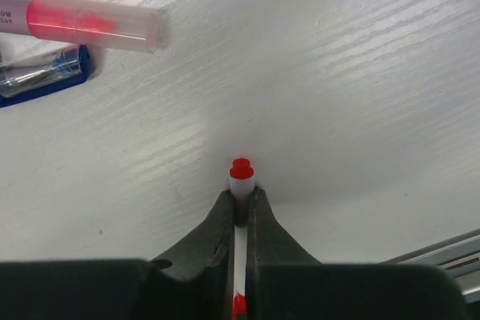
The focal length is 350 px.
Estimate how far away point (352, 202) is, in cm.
14.9
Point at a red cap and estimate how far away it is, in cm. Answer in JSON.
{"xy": [240, 171], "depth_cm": 13.6}
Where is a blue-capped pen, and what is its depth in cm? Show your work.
Location: (23, 81)
Opposite edges: (26, 59), (38, 97)
Apparent size = sqrt((38 - 26)^2 + (97 - 59)^2) = 40 px
Actual size ≈ 1.3 cm
Distance from the camera = focal length * actual size / apparent size = 350 * 1.3 / 40 = 11.4 cm
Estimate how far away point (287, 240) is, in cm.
9.1
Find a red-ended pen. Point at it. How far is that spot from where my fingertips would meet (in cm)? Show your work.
Where the fingertips would meet: pixel (244, 199), depth ≈ 14.9 cm
Red-ended pen: pixel (58, 20), depth ≈ 10.9 cm
Ahead = object depth - fingertip depth = 10.9 - 14.9 = -4.0 cm
Right of the fingertips ≈ -5.8 cm
Down from the fingertips ≈ -6.2 cm
Straight-line distance = sqrt(ahead^2 + right^2 + down^2) = sqrt((-4.0)^2 + (-5.8)^2 + (-6.2)^2) = 9.4 cm
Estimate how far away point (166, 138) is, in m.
0.14
